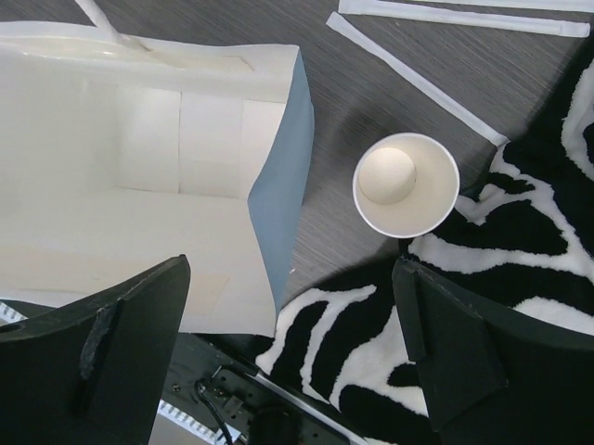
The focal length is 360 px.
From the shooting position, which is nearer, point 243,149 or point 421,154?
point 421,154

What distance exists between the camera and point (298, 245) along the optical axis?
1.363 feet

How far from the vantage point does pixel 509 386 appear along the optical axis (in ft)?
0.235

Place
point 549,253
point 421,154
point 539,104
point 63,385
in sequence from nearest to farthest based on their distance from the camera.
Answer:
point 63,385
point 549,253
point 421,154
point 539,104

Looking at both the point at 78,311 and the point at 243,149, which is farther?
the point at 243,149

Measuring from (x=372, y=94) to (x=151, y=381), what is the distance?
1.119 ft

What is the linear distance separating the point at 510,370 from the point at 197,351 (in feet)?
1.434

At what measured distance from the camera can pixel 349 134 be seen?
0.384m

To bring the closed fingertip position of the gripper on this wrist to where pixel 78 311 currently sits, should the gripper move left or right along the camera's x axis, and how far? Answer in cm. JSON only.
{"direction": "left", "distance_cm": 5.0}

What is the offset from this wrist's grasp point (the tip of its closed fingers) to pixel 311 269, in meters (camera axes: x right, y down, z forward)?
(0.018, 0.037, 0.272)

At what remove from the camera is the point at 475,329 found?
8.5 cm

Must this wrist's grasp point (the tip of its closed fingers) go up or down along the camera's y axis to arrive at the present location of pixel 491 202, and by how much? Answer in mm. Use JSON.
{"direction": "up", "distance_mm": 36}

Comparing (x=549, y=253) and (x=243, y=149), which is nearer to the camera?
(x=549, y=253)

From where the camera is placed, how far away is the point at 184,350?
0.453 m

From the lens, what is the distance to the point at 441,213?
1.016 feet

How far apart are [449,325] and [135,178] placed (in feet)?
1.224

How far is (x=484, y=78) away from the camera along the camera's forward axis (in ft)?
1.197

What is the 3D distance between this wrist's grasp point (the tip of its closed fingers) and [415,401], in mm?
235

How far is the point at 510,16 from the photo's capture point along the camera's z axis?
0.350 meters

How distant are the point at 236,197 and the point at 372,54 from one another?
0.204 meters

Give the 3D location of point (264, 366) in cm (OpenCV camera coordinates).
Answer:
(-4.2, 17.7, 44.4)

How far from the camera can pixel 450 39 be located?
35.8cm

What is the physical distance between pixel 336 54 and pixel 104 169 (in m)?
0.262

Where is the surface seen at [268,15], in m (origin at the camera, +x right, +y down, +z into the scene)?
(-0.030, -0.207, 0.361)

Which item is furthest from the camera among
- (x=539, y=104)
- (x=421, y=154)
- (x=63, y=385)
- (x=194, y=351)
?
(x=194, y=351)

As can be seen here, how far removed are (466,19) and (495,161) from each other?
0.469 ft

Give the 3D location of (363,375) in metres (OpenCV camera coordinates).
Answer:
(0.061, 0.145, 0.341)
